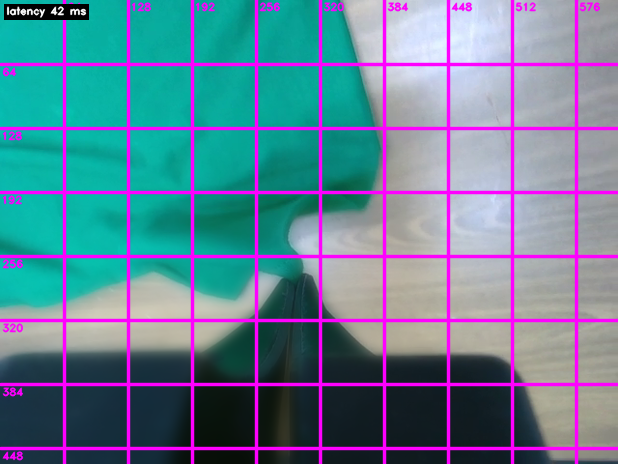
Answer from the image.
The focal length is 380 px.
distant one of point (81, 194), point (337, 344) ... point (81, 194)
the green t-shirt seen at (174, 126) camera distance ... 23.9 cm
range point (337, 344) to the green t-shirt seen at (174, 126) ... 20.4 cm
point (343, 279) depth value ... 25.5 cm
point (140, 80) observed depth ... 23.3 cm
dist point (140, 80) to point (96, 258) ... 13.6 cm
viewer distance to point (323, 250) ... 25.0 cm
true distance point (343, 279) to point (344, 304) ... 1.9 cm
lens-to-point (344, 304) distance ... 26.1 cm
